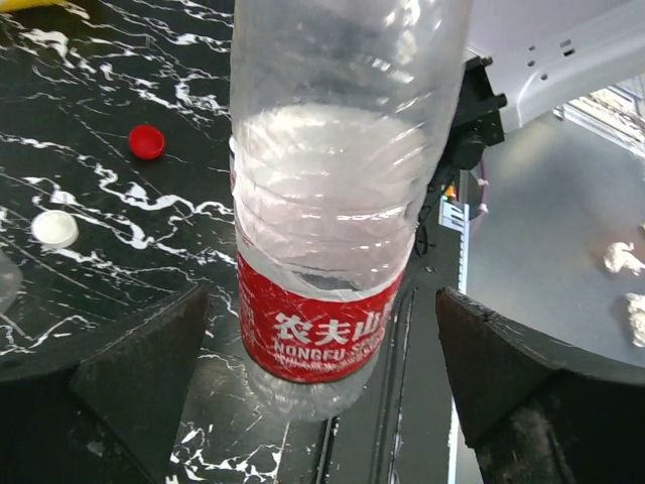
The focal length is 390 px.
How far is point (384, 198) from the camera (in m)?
0.106
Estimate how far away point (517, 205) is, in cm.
55.4
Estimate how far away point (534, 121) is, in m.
0.648
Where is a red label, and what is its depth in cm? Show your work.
Location: (305, 340)
Edge pixels: (240, 314), (384, 332)
Size in pixels = √((384 - 240)² + (332 - 314)²) = 145 px
True size ≈ 5.4 cm
Depth = focal length × true size / size in pixels = 390 × 5.4 / 145 = 14.5 cm
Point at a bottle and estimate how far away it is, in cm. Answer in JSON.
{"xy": [346, 86], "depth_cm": 9.0}
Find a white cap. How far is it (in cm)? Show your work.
Location: (54, 227)
Edge pixels: (41, 214), (71, 244)
Size in pixels = √((71 - 41)² + (244 - 214)²) = 42 px
True size ≈ 3.4 cm
Depth = focal length × true size / size in pixels = 390 × 3.4 / 42 = 31.6 cm
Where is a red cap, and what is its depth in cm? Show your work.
Location: (146, 141)
Edge pixels: (129, 142), (164, 142)
Size in pixels = 164 - 129 = 35 px
True size ≈ 3.3 cm
Depth = focal length × true size / size in pixels = 390 × 3.3 / 35 = 36.8 cm
